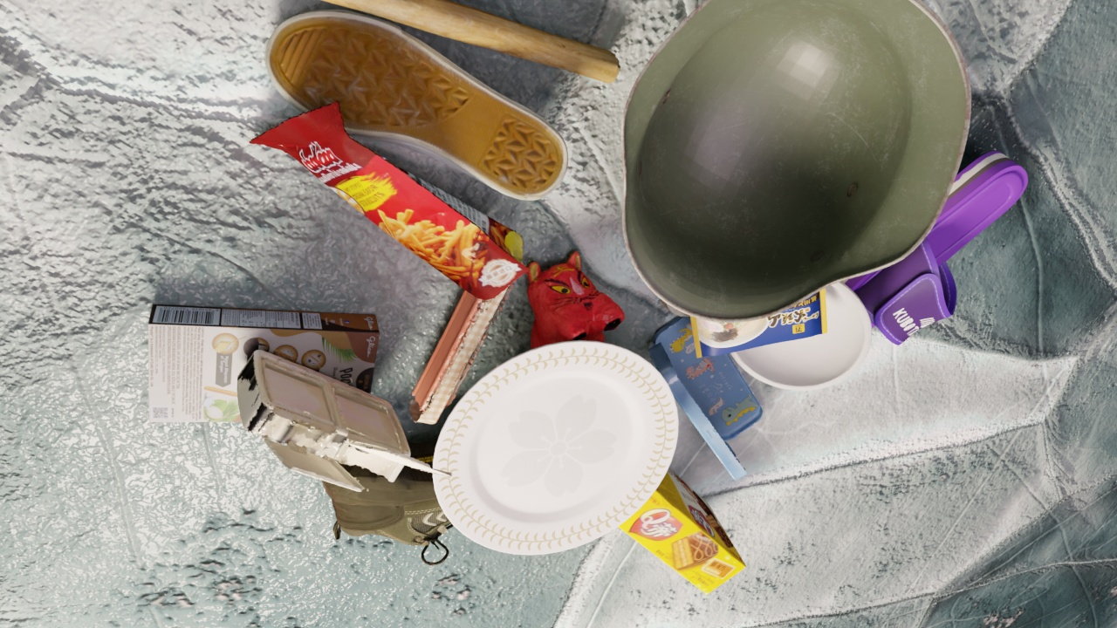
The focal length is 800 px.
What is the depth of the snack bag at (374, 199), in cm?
62.9
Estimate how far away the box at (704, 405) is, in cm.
88.4
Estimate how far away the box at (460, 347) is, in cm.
75.6
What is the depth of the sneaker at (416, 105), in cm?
61.9
